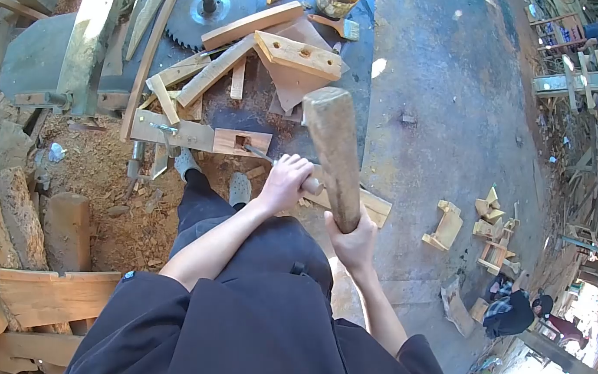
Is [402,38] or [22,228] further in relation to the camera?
[402,38]

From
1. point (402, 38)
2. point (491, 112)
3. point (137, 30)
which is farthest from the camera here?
point (491, 112)

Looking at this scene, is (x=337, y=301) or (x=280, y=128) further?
(x=337, y=301)

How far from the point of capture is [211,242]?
0.445 m

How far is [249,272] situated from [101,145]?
1.349 metres

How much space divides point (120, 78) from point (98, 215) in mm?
1025

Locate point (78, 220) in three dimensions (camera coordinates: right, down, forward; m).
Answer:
(-1.206, 0.189, 1.097)

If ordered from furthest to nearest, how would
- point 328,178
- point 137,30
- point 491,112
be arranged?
point 491,112 → point 137,30 → point 328,178

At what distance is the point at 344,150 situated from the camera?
35.8 centimetres

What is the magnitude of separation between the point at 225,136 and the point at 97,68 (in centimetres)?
36.8

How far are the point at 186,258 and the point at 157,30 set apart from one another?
2.122ft

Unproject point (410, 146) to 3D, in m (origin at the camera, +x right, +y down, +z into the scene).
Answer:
(0.744, -0.266, 1.651)

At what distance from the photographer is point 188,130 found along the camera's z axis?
65.1 cm

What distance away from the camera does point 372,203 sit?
1.593 metres

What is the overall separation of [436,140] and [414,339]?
5.402ft

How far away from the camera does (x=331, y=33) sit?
0.713 metres

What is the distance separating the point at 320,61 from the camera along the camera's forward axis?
24.68 inches

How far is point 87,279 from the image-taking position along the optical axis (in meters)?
1.084

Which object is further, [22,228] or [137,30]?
[22,228]

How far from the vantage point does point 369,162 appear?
1.583 metres

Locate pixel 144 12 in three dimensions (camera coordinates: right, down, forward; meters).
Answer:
(-0.451, -0.536, 0.579)

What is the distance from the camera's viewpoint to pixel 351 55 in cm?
74.9

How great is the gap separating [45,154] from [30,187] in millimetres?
237
